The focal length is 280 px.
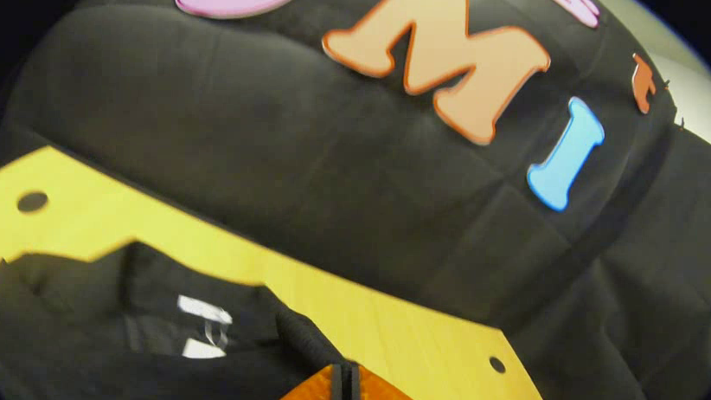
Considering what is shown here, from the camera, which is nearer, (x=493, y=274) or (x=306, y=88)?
(x=306, y=88)

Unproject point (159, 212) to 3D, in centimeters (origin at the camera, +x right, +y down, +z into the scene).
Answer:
(-29.7, 1.0, 34.1)

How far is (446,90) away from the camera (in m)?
0.400

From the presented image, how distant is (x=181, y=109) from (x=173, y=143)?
6.3 cm

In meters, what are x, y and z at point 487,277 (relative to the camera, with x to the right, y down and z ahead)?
(0.322, 0.203, 0.585)

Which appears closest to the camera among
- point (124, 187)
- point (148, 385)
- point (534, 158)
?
point (148, 385)

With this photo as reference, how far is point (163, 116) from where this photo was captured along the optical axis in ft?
1.103

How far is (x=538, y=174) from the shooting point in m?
0.491

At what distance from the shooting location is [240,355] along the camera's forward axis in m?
0.208

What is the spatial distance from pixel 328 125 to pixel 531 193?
45.3 cm

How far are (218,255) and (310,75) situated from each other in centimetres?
31.8

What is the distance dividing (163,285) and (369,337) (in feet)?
0.946

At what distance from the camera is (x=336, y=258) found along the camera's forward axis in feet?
1.648

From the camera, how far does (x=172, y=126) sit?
350mm

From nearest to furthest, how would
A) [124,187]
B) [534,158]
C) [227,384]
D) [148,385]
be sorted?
[148,385], [227,384], [124,187], [534,158]

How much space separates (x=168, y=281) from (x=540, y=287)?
89.2cm

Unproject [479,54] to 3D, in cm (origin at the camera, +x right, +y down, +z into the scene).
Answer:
(20.1, -28.3, 36.2)

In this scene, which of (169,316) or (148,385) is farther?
(169,316)

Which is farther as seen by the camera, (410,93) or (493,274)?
(493,274)

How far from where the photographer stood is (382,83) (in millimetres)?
387

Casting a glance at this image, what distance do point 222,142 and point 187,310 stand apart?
0.282 meters

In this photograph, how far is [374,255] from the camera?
514 millimetres

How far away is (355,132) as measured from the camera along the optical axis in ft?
1.399
